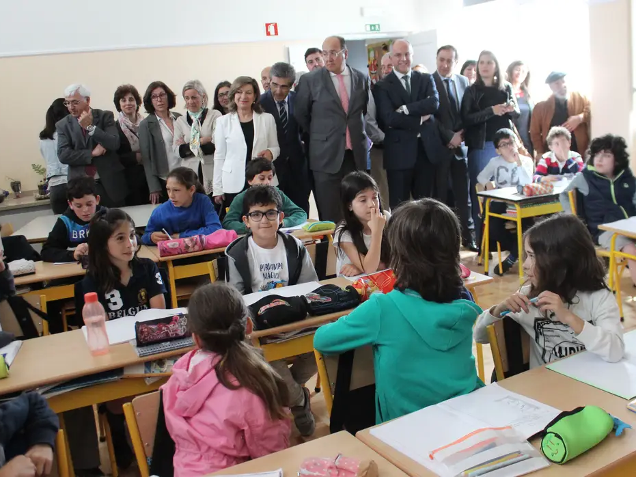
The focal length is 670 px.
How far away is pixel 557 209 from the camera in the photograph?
493 cm

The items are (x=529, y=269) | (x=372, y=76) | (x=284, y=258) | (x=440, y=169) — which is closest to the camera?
(x=529, y=269)

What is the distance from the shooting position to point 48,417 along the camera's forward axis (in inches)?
67.8

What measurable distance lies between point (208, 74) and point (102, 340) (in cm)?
538

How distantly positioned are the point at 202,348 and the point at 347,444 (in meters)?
0.51

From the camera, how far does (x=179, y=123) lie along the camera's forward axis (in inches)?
215

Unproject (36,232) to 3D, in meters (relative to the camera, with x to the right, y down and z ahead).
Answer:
(-1.91, -0.04, 4.58)

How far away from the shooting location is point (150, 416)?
1762 mm

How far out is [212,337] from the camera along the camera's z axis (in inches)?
70.2

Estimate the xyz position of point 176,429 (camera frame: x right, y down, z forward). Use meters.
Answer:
(-0.36, 0.49, 1.73)

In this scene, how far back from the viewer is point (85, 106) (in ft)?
17.1

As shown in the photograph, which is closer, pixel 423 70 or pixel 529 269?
pixel 529 269

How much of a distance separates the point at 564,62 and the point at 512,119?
161 cm

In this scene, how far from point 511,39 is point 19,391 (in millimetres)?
7162

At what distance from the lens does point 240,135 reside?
4909mm

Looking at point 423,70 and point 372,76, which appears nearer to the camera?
point 423,70

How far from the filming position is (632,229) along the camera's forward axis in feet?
11.9

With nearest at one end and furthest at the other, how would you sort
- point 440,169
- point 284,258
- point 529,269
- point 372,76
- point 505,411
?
point 505,411 → point 529,269 → point 284,258 → point 440,169 → point 372,76

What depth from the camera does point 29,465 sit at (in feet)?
5.14

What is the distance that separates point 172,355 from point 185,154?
3.36m

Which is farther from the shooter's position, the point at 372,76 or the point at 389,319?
the point at 372,76

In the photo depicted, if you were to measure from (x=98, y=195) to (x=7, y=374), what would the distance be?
7.02ft

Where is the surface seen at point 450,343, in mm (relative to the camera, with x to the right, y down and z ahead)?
(368, 291, 1844)
